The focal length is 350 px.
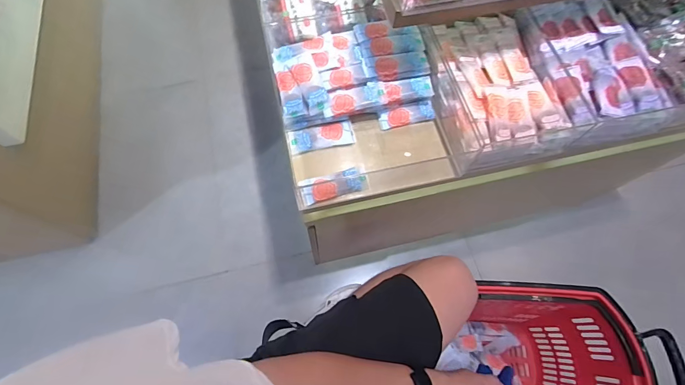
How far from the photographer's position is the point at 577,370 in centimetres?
92.3

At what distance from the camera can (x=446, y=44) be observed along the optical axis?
650mm

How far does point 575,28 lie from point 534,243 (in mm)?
860

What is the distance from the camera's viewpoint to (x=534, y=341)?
1058mm

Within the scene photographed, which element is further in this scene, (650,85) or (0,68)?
(0,68)

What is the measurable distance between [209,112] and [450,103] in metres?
1.004

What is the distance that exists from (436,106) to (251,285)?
0.778m

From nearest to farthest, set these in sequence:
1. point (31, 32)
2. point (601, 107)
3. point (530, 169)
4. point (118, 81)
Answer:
point (601, 107) → point (530, 169) → point (31, 32) → point (118, 81)

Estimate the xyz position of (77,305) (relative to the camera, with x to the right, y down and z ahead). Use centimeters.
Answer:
(-80.2, 34.2, 104.0)

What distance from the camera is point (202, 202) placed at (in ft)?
3.902

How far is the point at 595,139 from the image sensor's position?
0.612 meters

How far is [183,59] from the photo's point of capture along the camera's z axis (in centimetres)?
140.7

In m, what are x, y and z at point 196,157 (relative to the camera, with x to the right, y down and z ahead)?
(-0.535, -0.129, 1.256)

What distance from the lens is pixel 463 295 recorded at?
607mm

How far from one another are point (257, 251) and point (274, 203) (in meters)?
0.169

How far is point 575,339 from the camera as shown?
92.4cm

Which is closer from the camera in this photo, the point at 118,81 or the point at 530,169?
the point at 530,169

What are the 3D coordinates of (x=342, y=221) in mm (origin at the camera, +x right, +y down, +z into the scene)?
(-1, 87, 1042)

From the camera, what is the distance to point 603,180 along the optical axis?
3.853 feet

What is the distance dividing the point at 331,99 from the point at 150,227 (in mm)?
838

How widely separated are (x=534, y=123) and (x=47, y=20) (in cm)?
140.2

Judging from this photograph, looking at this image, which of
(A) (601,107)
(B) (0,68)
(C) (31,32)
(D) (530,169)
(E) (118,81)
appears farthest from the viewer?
(E) (118,81)

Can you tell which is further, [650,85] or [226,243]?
[226,243]
